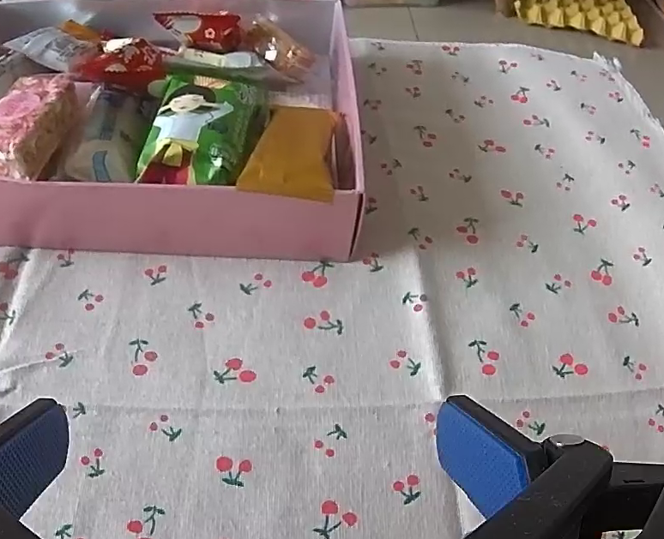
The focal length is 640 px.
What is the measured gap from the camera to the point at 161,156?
0.279 m

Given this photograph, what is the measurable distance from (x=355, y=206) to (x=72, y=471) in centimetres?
16.3

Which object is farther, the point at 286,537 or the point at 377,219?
the point at 377,219

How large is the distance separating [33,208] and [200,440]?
0.132m

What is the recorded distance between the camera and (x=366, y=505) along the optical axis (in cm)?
22.8

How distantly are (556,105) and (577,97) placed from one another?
21 millimetres

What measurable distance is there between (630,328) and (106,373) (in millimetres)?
244

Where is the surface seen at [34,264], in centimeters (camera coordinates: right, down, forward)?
(-14.4, -0.2, 28.8)

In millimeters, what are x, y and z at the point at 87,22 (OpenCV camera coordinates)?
(-165, -171, 396)

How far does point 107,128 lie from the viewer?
12.49 inches

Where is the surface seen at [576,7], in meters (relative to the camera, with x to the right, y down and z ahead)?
(0.506, -0.520, 1.154)

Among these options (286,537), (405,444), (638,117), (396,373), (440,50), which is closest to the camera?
(286,537)

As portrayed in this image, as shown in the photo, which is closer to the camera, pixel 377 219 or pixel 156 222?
pixel 156 222

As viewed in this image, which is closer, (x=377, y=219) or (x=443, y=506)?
(x=443, y=506)

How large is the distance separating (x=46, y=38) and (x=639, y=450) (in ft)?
1.261

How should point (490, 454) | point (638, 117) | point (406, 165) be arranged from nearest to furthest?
point (490, 454) → point (406, 165) → point (638, 117)

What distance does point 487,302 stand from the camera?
0.972ft

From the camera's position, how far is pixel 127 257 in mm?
297

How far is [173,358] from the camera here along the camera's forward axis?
26.4 centimetres

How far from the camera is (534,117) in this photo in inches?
15.67

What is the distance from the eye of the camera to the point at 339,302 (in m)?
0.291

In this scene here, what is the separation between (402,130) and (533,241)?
106 mm

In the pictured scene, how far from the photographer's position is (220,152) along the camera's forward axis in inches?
11.19
